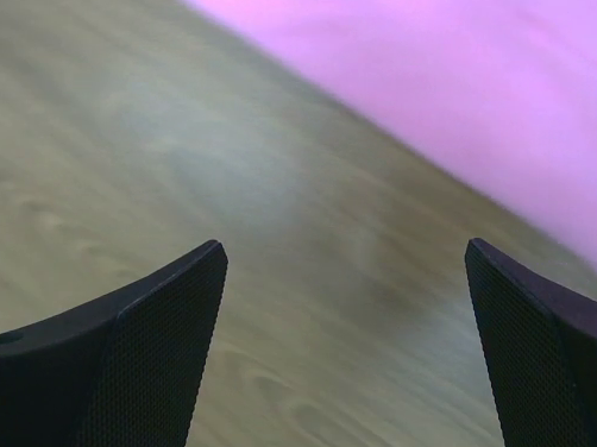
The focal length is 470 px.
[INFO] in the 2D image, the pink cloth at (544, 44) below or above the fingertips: above
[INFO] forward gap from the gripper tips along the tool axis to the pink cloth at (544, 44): 2.9 in
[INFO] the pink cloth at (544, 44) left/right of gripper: right
